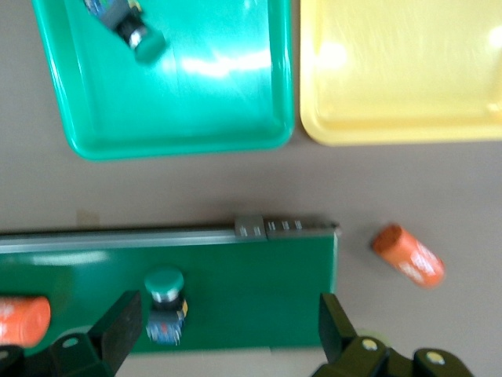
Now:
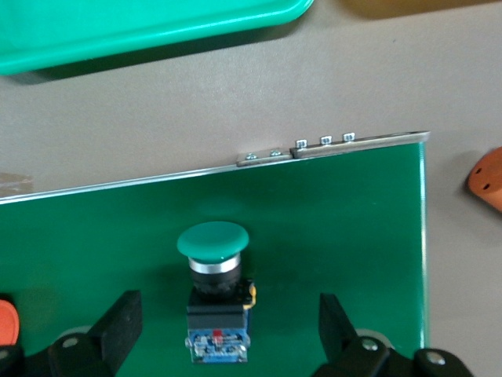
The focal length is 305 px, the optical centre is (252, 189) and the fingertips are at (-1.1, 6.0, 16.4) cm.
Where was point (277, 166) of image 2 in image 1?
[253, 242]
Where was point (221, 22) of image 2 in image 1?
[235, 145]
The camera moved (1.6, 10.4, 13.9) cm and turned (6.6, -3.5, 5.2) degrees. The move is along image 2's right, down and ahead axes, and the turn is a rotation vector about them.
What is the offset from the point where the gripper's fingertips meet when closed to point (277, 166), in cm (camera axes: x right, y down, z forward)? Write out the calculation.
Same point in image 1: (253, 242)
Lens distortion: small
With the camera's turn undone = (253, 242) rotated by (-6.6, 3.5, -5.2) degrees = (279, 278)
Disparity in y = 278 - 166 = 112 px
Pixels from centre = 278 - 189 = 89 px
Depth = (focal length * move down - pixels from centre * move ahead) / disparity = (305 * 10.4 - 89 * 13.9) / 112 = (3172 - 1237.1) / 112 = 1934.9 / 112 = 17.3 cm
Right of the camera = (x - centre x) * depth / focal length = (277 - 252) * 17.3 / 305 = 1.4 cm
Down from the camera = (y - centre y) * depth / focal length = (166 - 189) * 17.3 / 305 = -1.3 cm
From the fingertips = (right, down, depth) - fingertips = (1.4, -1.3, 17.3) - (-1.1, 6.0, 16.4) = (2.5, -7.3, 0.9) cm
If I closed now, would that point be between the fingertips? no
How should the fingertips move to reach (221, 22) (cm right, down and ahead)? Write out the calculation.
Same point in image 1: (235, 145)
Lens distortion: small
With the camera's turn undone = (235, 145) rotated by (-6.6, 3.5, -5.2) degrees = (251, 181)
Disparity in y = 181 - 22 = 159 px
Pixels from centre = 181 - 189 = -8 px
Depth = (focal length * move down - pixels from centre * move ahead) / disparity = (305 * 10.4 - (-8) * 13.9) / 159 = (3172 - (-111.2)) / 159 = 3283.2 / 159 = 20.6 cm
Right of the camera = (x - centre x) * depth / focal length = (221 - 252) * 20.6 / 305 = -2.1 cm
Down from the camera = (y - centre y) * depth / focal length = (22 - 189) * 20.6 / 305 = -11.3 cm
From the fingertips = (right, down, depth) - fingertips = (-2.1, -11.3, 20.6) - (-1.1, 6.0, 16.4) = (-1.0, -17.3, 4.2) cm
If I closed now, would that point be between the fingertips? no
